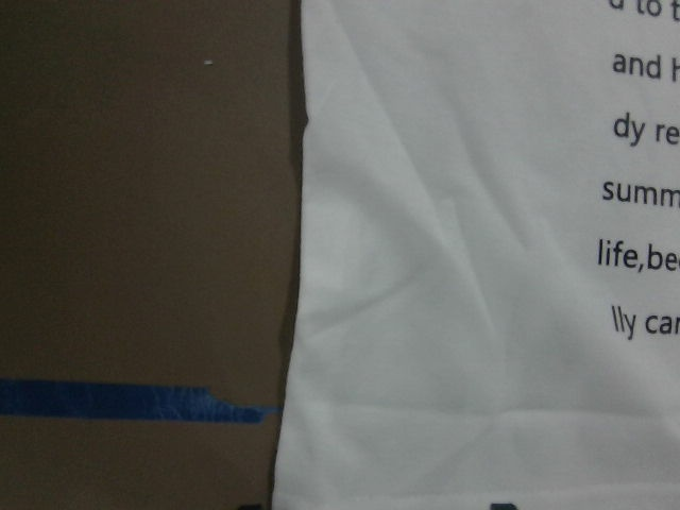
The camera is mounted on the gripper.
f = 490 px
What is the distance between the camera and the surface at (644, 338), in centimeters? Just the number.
17.1
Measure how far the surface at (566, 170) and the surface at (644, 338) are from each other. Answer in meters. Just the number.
0.065
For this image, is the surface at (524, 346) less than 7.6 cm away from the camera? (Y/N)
N
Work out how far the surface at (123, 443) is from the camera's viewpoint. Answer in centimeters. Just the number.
13.9
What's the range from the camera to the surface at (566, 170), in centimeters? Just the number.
16.6
